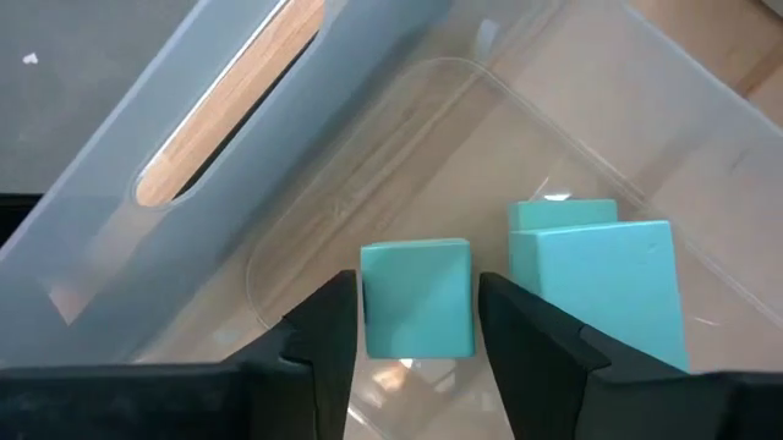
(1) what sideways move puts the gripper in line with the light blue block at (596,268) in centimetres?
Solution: right: 3 cm
